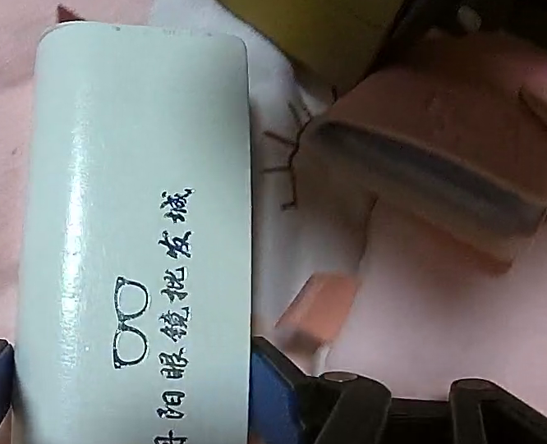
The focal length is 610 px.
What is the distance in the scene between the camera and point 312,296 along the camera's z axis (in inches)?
6.34

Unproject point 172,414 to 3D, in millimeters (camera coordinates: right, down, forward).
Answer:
(-20, 41, 124)

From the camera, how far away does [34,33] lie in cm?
18.6

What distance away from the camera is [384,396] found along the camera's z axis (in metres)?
0.097

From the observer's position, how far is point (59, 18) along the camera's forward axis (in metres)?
0.189

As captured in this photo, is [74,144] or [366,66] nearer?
[74,144]

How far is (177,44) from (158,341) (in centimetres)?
7.0

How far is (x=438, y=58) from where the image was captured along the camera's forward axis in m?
0.163

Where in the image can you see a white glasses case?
[140, 249]

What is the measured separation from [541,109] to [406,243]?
0.054 meters

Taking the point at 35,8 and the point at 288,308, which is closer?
the point at 288,308

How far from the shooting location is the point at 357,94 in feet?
0.511

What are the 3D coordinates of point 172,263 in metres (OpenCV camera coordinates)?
(-0.022, 0.009, 0.131)

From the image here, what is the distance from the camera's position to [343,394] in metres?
0.099

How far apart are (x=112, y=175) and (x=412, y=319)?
9.3 cm

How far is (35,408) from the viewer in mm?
117

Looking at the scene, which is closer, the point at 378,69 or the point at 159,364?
the point at 159,364

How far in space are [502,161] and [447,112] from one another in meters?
0.019
